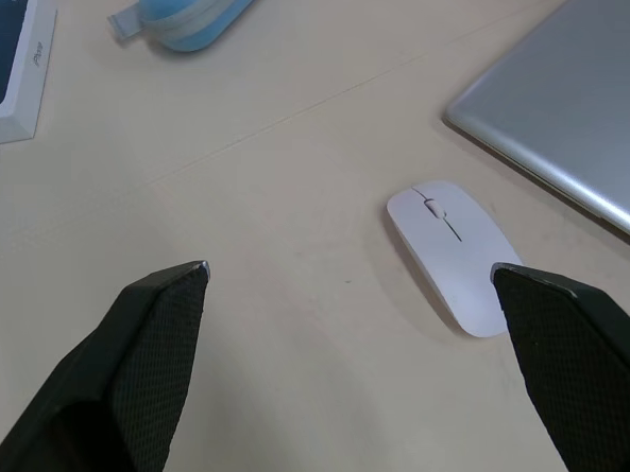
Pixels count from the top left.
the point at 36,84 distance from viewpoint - 35.2 cm.
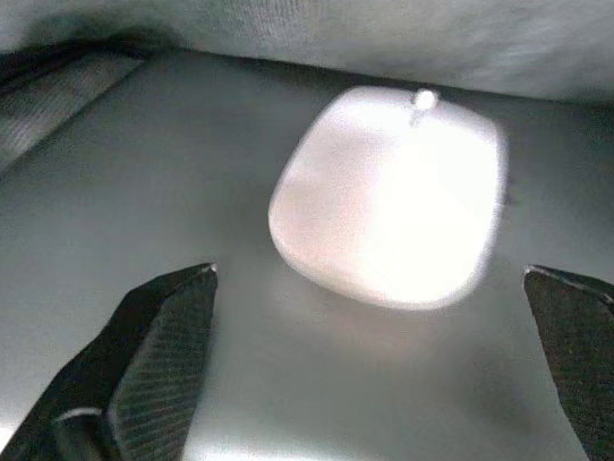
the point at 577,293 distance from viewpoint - 7.9 cm.
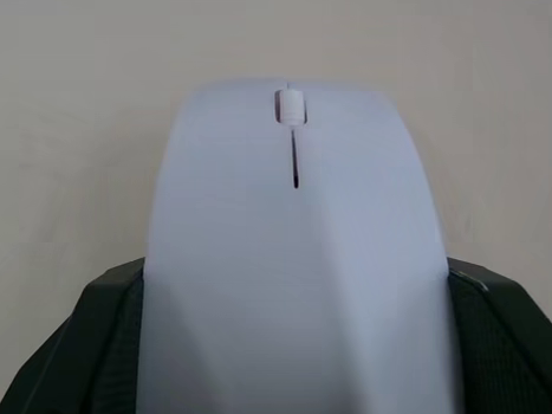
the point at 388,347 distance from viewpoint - 7.2 cm.
